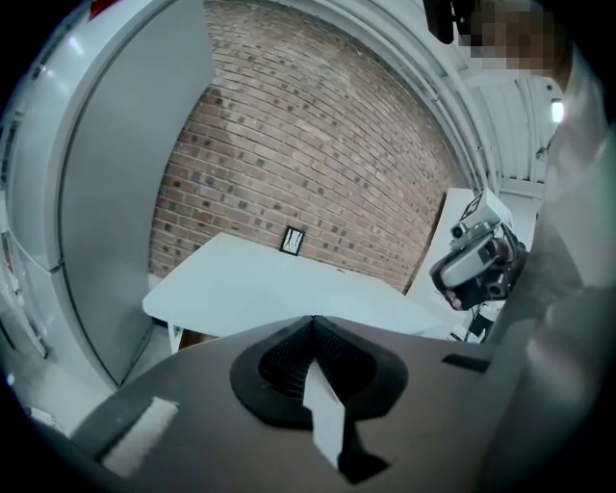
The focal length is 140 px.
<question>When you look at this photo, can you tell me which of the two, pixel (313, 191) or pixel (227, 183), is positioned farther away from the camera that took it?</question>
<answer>Pixel (313, 191)</answer>
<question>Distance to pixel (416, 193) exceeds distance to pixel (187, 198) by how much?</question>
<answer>507 mm</answer>
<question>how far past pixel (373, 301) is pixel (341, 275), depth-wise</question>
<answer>211 mm</answer>
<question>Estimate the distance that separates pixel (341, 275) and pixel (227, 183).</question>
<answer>797 mm</answer>
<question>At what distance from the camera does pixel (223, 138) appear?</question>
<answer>564 mm</answer>
